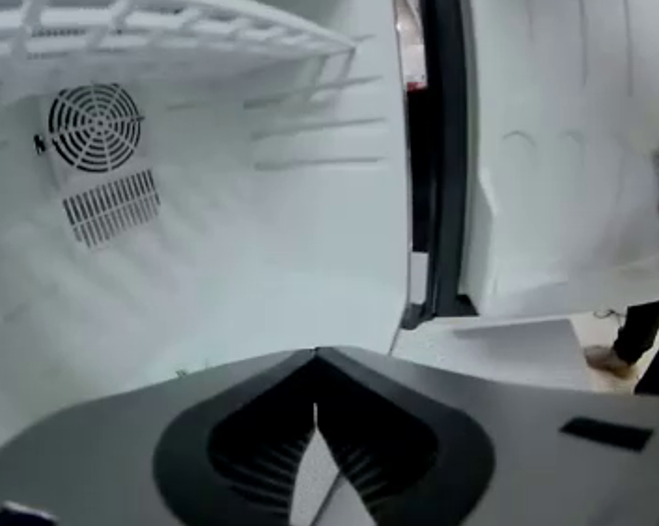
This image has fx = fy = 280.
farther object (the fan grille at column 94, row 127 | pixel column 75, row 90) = fan grille at column 94, row 127
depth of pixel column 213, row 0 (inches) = 3
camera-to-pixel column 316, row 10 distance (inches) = 8
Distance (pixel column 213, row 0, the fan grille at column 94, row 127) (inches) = 6
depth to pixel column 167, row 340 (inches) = 11
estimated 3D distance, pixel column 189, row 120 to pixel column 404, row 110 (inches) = 9
